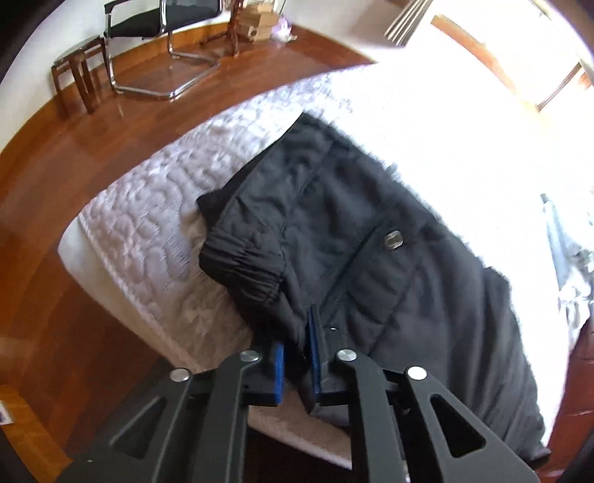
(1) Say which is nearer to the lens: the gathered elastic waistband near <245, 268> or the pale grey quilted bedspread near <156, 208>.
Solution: gathered elastic waistband
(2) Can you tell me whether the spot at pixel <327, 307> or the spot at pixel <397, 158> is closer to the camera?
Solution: spot at pixel <327, 307>
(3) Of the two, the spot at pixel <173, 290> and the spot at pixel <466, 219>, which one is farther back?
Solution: spot at pixel <466, 219>
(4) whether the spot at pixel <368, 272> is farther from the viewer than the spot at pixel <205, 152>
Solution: No.
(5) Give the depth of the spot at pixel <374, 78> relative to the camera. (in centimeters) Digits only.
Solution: 41.3
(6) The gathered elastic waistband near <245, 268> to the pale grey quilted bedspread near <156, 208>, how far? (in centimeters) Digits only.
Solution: 11.6
